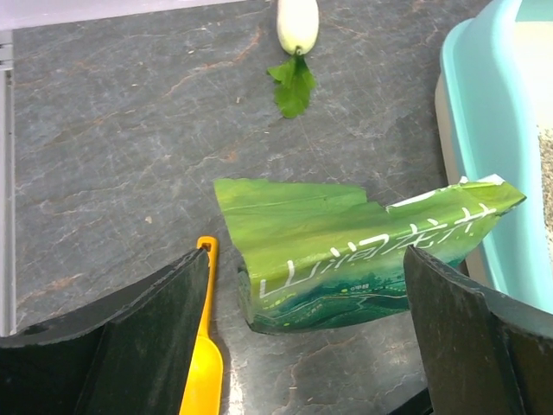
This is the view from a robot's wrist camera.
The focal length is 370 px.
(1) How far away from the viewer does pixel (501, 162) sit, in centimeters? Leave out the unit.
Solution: 35.1
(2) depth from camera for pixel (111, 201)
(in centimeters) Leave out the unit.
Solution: 47.2
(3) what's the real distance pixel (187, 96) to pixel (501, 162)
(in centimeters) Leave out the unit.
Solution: 40.0
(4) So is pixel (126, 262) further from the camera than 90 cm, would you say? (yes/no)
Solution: no
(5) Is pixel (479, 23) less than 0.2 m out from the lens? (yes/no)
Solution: no
